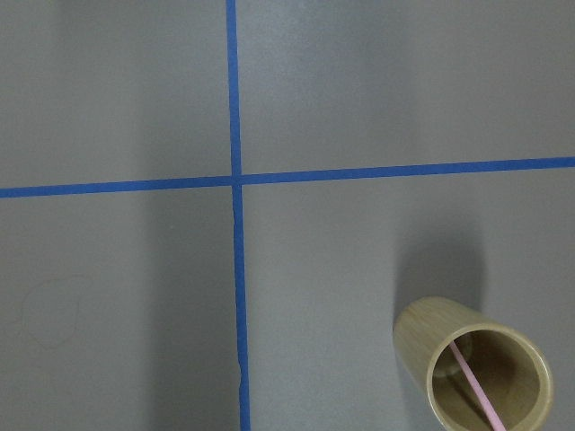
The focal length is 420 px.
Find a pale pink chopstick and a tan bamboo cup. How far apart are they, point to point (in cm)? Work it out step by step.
Pale pink chopstick: at (470, 376), depth ≈ 30.8 cm
Tan bamboo cup: at (509, 367), depth ≈ 31.5 cm
Gap across the image ≈ 3.4 cm
Depth gap = 31.5 − 30.8 = 0.7 cm
Straight-line distance = √(gap across the image² + depth gap²) = √(3.4² + 0.7²) = 3.5 cm
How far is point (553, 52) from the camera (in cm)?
40.1
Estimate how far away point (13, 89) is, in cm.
43.5
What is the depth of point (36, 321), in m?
0.423
